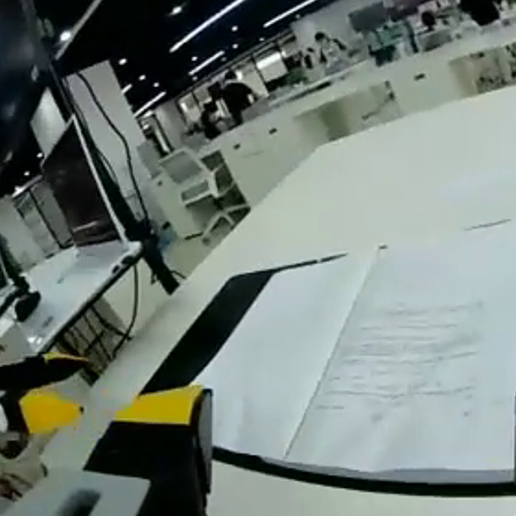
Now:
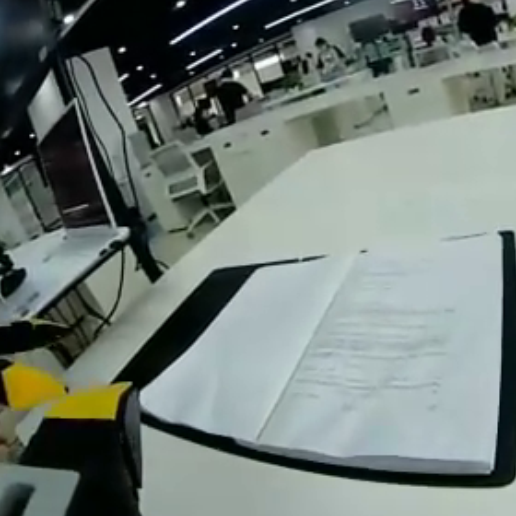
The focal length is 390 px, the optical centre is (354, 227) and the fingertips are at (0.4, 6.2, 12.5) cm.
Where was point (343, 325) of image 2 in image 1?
[368, 329]
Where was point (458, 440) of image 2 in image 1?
[496, 448]
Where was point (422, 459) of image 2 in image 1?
[460, 470]
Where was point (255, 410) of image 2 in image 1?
[282, 425]
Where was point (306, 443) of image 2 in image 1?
[336, 458]
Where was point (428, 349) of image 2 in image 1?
[458, 349]
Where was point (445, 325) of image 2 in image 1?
[474, 322]
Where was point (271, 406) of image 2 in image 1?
[298, 420]
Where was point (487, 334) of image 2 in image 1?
out of view
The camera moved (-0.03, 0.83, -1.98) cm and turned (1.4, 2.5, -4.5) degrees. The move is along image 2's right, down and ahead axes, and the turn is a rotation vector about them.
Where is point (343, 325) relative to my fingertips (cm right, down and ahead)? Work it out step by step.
In image 1: (368, 329)
Lens distortion: small
Corrected for the turn = (368, 329) rotated by (-1.4, -2.5, 4.5) degrees = (343, 339)
Disparity in y = 339 - 325 = 14 px
Pixels from centre = 339 - 227 = 112 px
Depth = (focal length * move down - pixels from centre * move ahead) / disparity = (390 * 0.83 - 112 * (-1.98)) / 14 = (323.7 - (-221.76)) / 14 = 545.46 / 14 = 39.0 cm
Right of the camera: about -1.1 cm
Down from the camera: about 10.0 cm
From the fingertips = (right, down, depth) - fingertips = (-1.1, 10.0, 39.0) - (0.4, 6.2, 12.5) = (-1.5, 3.8, 26.5) cm
Would the fingertips close on that exact spot? no
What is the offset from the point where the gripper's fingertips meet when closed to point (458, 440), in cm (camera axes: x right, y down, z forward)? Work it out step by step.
In image 1: (496, 448)
Lens distortion: too large to triangulate
Depth by eye: about 22.4 cm
Right of the camera: about 6.9 cm
Down from the camera: about 14.1 cm
From the fingertips = (right, down, depth) - fingertips = (6.9, 14.1, 22.4) - (0.4, 6.2, 12.5) = (6.5, 7.9, 9.9) cm
Would the fingertips close on that exact spot? no
